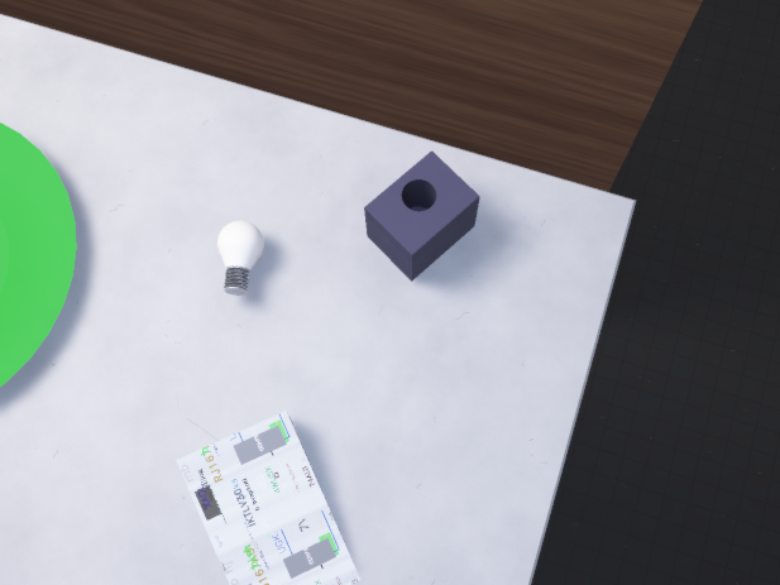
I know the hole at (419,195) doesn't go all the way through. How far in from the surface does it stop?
around 0.046 m
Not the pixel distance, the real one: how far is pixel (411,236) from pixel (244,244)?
around 0.121 m
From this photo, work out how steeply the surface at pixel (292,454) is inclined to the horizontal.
around 14°
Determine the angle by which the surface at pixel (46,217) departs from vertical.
around 78°
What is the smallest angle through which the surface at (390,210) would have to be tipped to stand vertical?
around 90°
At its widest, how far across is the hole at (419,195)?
around 0.024 m
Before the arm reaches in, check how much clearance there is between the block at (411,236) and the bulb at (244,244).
around 0.075 m
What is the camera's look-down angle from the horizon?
around 71°
